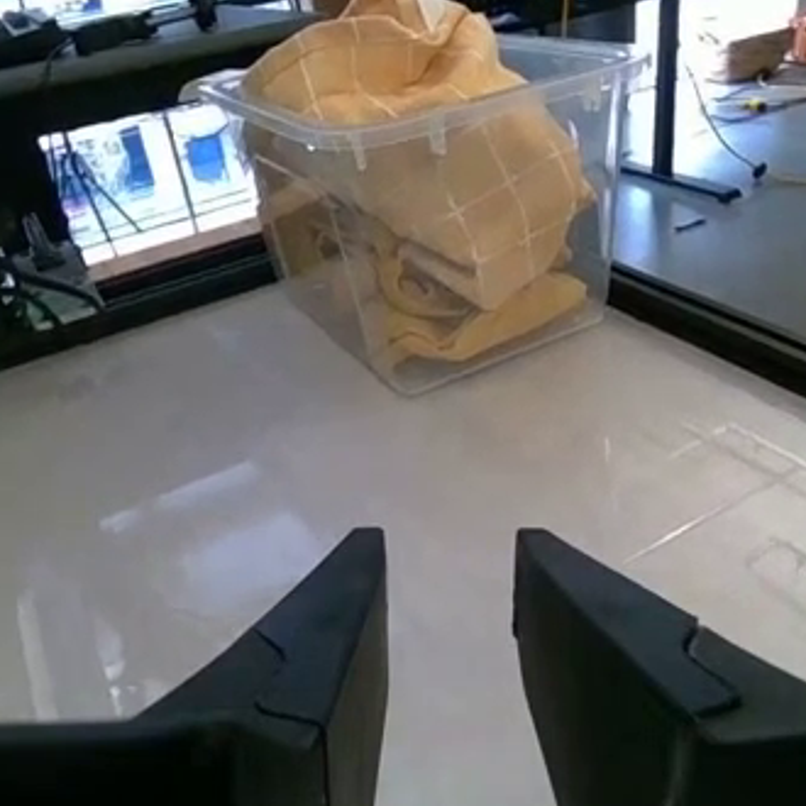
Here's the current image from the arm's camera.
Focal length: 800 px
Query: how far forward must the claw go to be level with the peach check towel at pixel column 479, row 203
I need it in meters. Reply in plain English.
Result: The axial distance from the jaws to the peach check towel at pixel column 479, row 203 is 0.32m.
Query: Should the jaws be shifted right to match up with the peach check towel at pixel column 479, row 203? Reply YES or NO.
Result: YES
